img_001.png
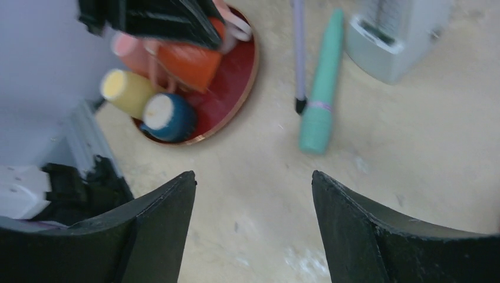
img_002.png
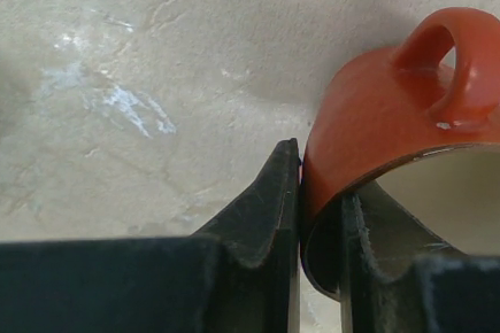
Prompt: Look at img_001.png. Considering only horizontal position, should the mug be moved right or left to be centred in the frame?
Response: right

